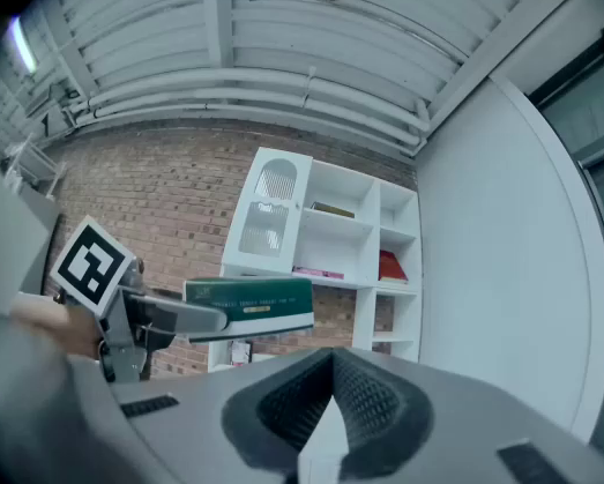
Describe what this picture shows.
A gripper's wide-angle camera looks towards a white shelving unit against a brick wall, with another gripper on the left holding a green and white box under a white ceiling with pipes.
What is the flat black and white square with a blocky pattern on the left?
A fiducial marker tag
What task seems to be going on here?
Putting items on a shelf
The white shelf seen at (337, 245) — depth?
107.4 centimetres
What's nearer the camera in this picture, point (424, 153) or point (343, 336)?
point (343, 336)
